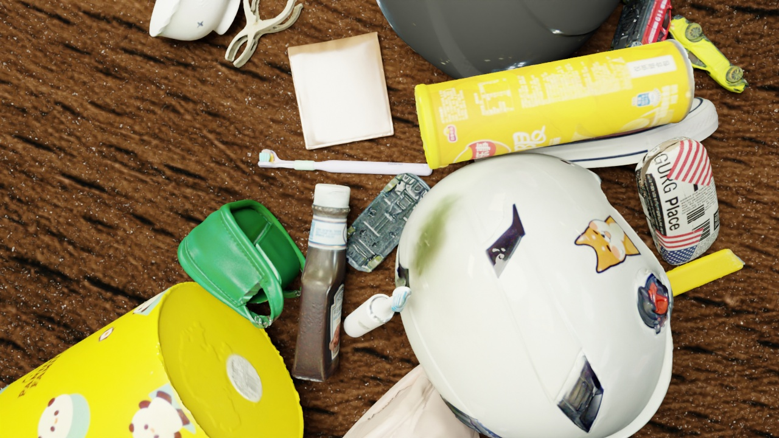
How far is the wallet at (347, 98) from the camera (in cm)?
61.2
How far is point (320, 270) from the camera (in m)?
0.55
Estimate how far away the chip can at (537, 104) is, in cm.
46.5
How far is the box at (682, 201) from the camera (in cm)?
54.9
